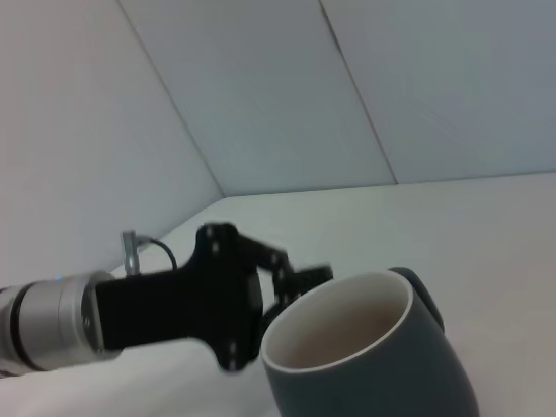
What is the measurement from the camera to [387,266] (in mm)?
516

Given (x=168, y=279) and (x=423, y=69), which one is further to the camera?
(x=423, y=69)

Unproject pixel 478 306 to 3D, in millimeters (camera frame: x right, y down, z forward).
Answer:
(132, 64, 407)

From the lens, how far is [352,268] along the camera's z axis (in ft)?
1.776

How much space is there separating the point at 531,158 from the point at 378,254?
156 mm

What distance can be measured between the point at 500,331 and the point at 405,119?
28.7 centimetres

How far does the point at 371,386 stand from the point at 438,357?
0.039 metres

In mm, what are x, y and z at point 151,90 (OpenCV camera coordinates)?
(-186, -174, 904)

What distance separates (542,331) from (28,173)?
2.195 ft

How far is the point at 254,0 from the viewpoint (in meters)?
0.667

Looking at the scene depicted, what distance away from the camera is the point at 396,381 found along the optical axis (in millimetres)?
267

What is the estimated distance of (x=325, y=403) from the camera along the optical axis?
0.270m

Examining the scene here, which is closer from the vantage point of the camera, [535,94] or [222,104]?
[535,94]

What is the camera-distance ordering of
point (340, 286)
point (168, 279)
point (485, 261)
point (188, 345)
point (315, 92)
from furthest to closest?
point (315, 92)
point (188, 345)
point (485, 261)
point (168, 279)
point (340, 286)

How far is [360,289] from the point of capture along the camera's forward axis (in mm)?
322

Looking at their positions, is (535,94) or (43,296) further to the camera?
(535,94)

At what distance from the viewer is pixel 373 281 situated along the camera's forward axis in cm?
31.6

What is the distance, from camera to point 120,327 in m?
0.380

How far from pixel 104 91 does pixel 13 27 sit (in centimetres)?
13.7

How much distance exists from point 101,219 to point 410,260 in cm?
50.8

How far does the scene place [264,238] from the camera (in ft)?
2.354

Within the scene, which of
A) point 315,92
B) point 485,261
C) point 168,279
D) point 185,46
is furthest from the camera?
point 185,46

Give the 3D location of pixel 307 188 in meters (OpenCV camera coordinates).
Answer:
(0.038, -0.026, 0.794)
